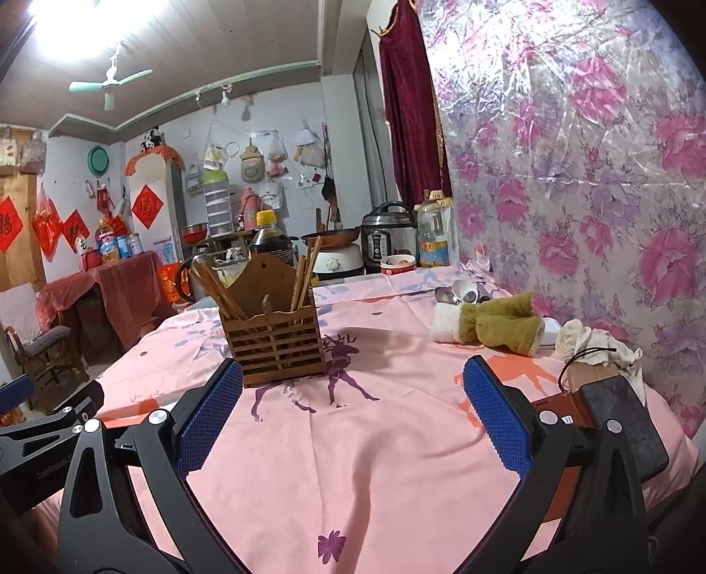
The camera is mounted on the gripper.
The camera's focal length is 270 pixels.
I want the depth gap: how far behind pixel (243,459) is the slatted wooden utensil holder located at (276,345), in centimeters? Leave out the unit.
14.5
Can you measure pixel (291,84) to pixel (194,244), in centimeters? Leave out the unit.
184.9
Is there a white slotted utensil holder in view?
no
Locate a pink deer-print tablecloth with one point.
(380,451)
